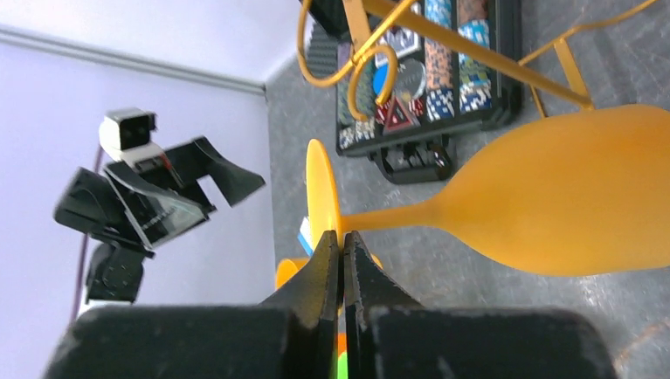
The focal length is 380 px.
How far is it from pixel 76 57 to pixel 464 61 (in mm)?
891

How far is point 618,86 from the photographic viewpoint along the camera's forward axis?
14.66 inches

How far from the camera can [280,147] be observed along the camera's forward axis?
1.002 meters

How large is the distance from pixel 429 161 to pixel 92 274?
477mm

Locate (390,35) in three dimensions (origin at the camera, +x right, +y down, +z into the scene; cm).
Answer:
(8.5, -23.4, 57.2)

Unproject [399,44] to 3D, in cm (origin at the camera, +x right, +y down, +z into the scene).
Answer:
(9.6, -21.4, 55.7)

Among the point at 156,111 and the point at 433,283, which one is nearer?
the point at 433,283

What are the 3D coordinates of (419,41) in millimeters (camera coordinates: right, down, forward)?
(119, -207, 525)

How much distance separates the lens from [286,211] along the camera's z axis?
0.960m

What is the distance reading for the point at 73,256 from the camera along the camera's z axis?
2.727 feet

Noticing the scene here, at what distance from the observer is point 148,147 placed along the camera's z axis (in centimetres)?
46.5

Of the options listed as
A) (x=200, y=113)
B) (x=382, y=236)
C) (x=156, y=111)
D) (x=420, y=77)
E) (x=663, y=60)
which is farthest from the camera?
(x=200, y=113)

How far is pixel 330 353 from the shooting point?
0.050 m

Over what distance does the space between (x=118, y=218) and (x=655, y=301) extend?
0.572 metres

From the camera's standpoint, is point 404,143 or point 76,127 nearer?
point 404,143

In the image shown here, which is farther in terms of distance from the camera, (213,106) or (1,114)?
(213,106)

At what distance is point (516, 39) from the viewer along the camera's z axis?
0.450 m

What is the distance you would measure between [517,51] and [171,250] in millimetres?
856

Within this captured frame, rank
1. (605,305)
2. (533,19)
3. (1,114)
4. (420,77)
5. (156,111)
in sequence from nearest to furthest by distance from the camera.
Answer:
(605,305)
(533,19)
(420,77)
(1,114)
(156,111)

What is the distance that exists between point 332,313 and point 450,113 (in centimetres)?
44.6

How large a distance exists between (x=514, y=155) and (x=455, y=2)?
399 mm

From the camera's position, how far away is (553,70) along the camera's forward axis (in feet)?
1.398

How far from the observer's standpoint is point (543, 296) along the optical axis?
0.422 m
